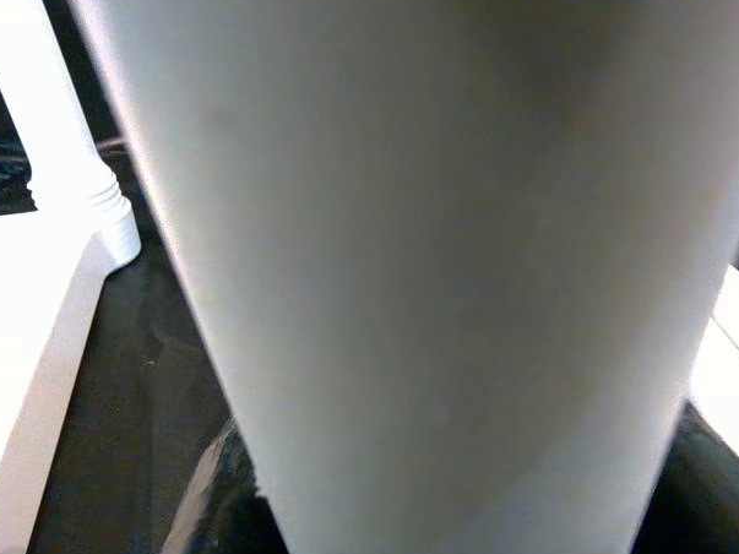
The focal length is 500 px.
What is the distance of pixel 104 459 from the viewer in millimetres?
216

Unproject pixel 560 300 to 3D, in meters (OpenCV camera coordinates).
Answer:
(0.017, 0.002, 0.045)

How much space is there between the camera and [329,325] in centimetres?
4.8

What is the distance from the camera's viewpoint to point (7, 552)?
180mm

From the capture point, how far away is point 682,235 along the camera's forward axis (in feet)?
0.15

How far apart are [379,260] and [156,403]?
0.23 m

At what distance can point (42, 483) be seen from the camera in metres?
0.20

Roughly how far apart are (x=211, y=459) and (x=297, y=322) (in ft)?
0.10

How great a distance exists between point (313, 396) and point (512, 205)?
0.03 m

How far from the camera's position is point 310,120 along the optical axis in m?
0.04

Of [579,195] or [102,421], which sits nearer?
[579,195]

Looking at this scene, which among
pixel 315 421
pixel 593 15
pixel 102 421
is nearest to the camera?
pixel 593 15

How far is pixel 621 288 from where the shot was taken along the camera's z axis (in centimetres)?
4.6

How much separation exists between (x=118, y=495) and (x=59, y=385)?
68 millimetres

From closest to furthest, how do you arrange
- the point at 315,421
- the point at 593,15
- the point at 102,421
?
the point at 593,15 → the point at 315,421 → the point at 102,421

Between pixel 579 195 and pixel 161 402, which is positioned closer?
pixel 579 195

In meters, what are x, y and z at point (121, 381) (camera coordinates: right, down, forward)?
(-0.125, 0.053, 0.252)

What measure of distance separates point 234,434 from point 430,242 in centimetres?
4.2

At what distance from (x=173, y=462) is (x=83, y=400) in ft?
0.20

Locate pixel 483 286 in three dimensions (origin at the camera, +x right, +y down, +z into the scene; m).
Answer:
(0.010, 0.001, 0.044)

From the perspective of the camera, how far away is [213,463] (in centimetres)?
6.5

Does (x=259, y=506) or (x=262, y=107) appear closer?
(x=262, y=107)

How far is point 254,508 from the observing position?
62 millimetres
